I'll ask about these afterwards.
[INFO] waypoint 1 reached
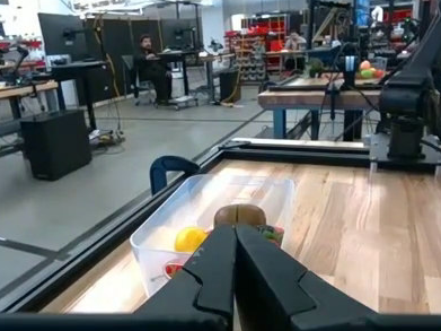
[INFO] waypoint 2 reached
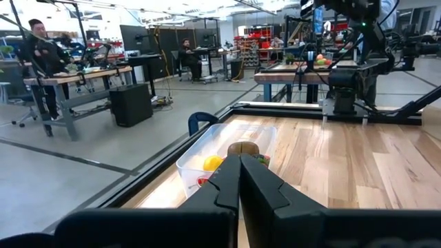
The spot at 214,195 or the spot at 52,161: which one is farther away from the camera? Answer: the spot at 52,161
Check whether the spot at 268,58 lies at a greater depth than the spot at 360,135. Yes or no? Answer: yes
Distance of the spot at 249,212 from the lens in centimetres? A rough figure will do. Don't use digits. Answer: eight centimetres
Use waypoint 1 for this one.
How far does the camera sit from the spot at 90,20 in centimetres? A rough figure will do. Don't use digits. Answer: four hundred fifty-seven centimetres
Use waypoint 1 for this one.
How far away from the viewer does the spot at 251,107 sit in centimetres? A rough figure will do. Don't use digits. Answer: five hundred thirty centimetres
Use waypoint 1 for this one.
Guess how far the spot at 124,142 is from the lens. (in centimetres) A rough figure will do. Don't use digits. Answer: four hundred thirty-two centimetres
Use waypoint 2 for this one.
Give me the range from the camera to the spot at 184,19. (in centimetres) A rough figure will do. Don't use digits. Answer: five hundred eight centimetres
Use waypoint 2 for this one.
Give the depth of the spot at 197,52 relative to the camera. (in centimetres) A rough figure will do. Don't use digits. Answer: five hundred eighteen centimetres
